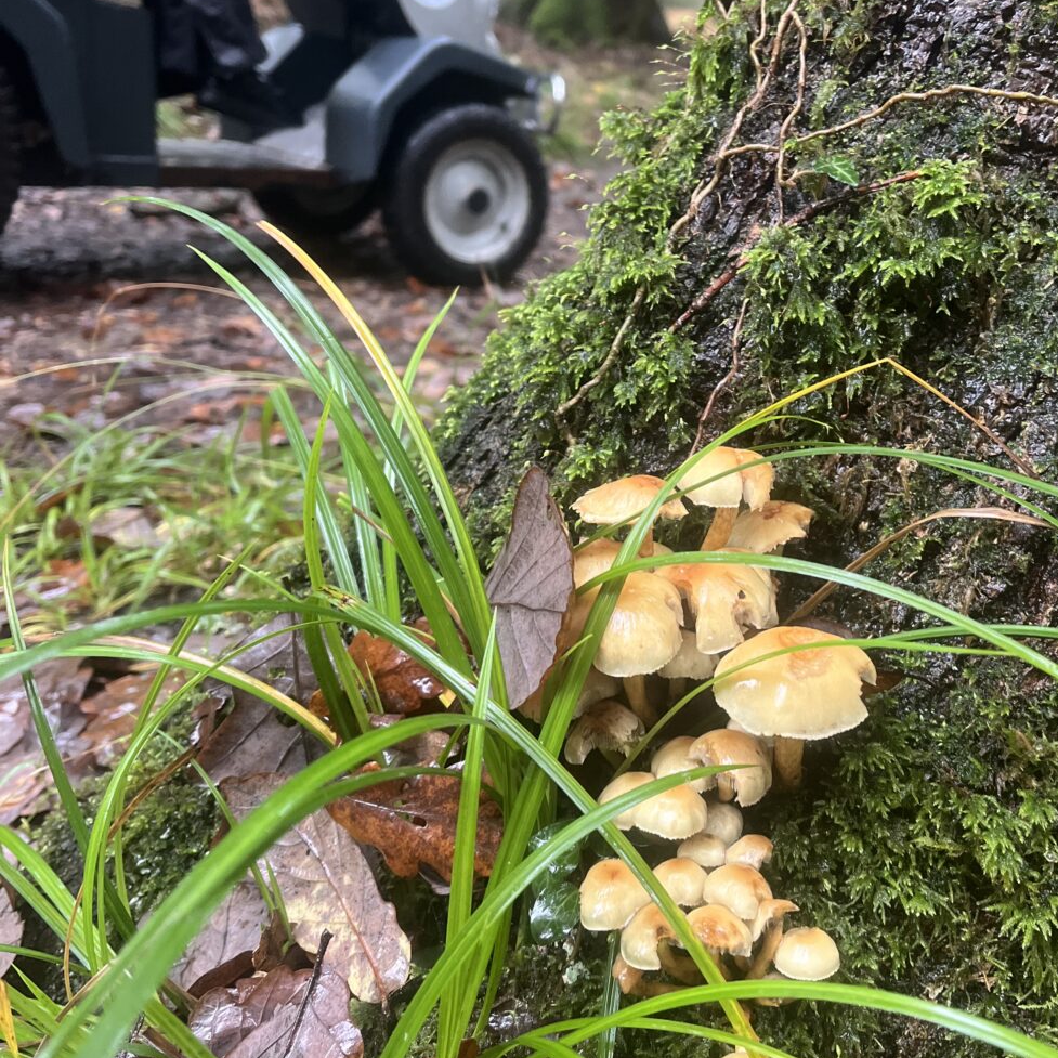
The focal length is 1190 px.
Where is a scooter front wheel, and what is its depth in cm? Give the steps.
Location: (467, 196)
Edges: (439, 283), (494, 108)
Size in the image = √((494 - 439)² + (283 - 108)²) = 183 px
Real size ≈ 34.4 cm
Distance from the camera = focal length × real size / size in the image = 1190 × 34.4 / 183 = 223.7 cm
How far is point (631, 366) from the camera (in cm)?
70.9
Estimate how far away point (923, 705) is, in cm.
60.3
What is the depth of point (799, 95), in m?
0.687
